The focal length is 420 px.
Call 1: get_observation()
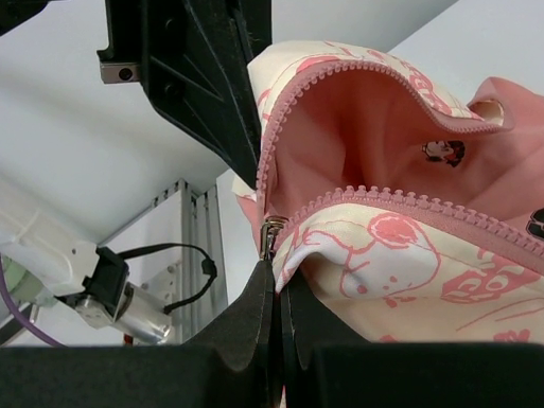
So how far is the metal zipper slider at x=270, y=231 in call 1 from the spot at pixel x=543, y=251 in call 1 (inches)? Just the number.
3.2
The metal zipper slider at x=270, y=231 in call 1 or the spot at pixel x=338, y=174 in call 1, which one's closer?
metal zipper slider at x=270, y=231 in call 1
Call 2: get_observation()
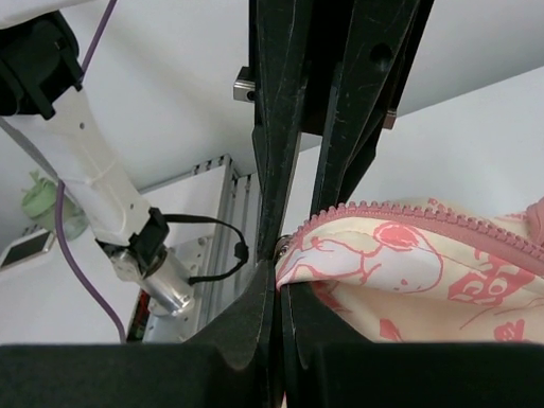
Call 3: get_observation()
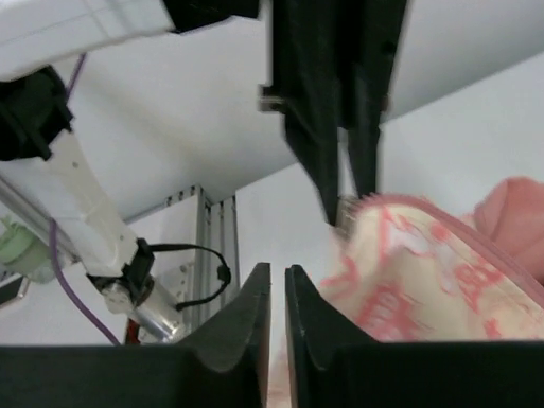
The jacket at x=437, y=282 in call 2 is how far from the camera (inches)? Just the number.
5.0
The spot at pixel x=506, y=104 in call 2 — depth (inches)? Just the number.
24.9
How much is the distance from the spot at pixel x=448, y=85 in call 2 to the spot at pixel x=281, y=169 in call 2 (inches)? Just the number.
29.6
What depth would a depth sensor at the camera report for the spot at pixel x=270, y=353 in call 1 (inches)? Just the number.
3.3
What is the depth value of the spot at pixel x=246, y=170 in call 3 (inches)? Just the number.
36.8
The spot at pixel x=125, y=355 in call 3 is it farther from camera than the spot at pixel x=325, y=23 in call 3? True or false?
false
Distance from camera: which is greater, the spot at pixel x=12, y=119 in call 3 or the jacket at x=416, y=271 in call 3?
spot at pixel x=12, y=119 in call 3
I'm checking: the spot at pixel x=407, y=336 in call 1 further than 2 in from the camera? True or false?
true
